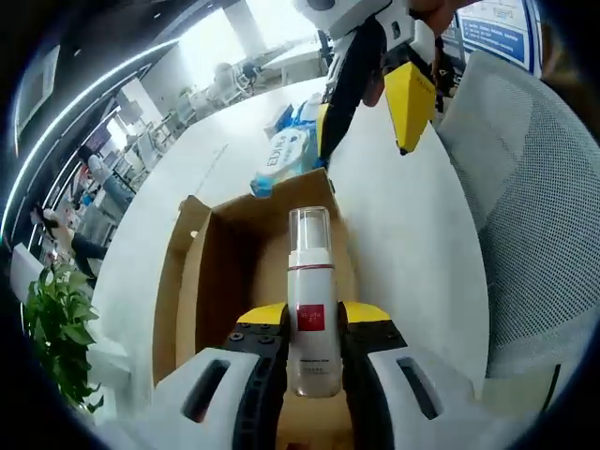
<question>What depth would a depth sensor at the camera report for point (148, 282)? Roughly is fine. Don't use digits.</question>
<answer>thirty-two centimetres</answer>
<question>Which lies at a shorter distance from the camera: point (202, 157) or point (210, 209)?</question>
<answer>point (210, 209)</answer>
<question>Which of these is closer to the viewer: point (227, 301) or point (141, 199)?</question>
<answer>point (227, 301)</answer>
